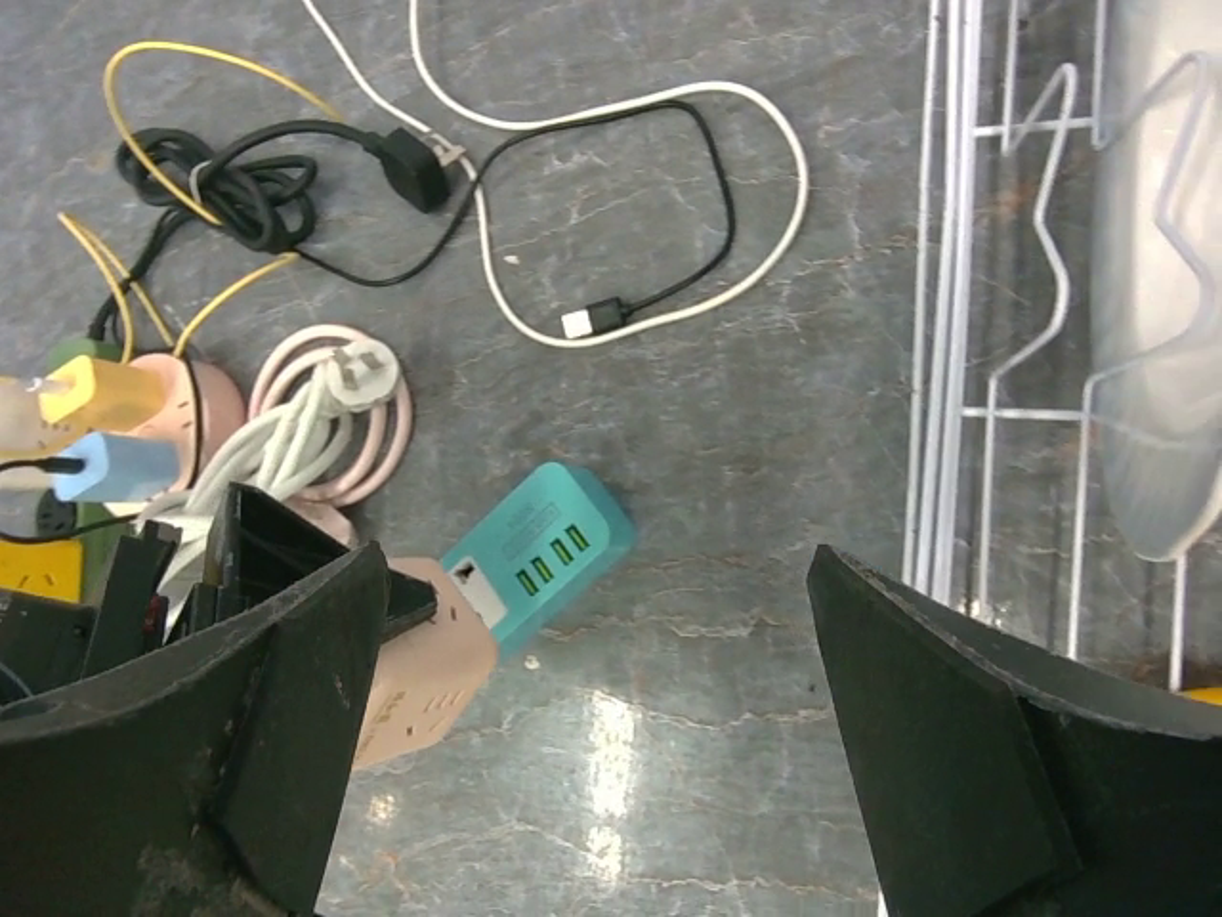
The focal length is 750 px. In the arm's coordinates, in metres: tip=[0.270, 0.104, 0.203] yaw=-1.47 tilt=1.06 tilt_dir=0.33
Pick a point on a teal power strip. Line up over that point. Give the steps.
Teal power strip: at (558, 533)
Spot straight below the gripper: (768, 565)
Gap right in the picture ≈ -0.086 m
Gap up in the picture ≈ 0.015 m
Picture right, in the arm's axes = (cos(yaw), sin(yaw)) = (cos(-1.47), sin(-1.47)) = (0.101, -0.995)
Picture up, in the arm's axes = (-sin(yaw), cos(yaw)) = (0.995, 0.101)
Move = gap right × picture right + gap up × picture up = -0.086 × (0.101, -0.995) + 0.015 × (0.995, 0.101) = (0.006, 0.087) m
Goal = tip + move = (0.270, 0.104) + (0.006, 0.087) = (0.276, 0.191) m
Length of the move = √(0.006² + 0.087²) = 0.087 m
Lined up already (within 0.02 m)? 0.087 ≥ 0.02, so no
